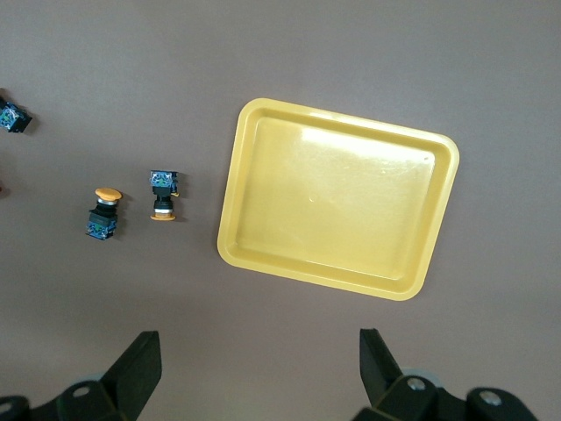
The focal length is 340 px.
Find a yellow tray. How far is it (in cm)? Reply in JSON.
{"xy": [336, 199], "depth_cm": 54.3}
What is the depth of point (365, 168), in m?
0.53
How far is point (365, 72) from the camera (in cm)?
50.7
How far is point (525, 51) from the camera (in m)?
0.49
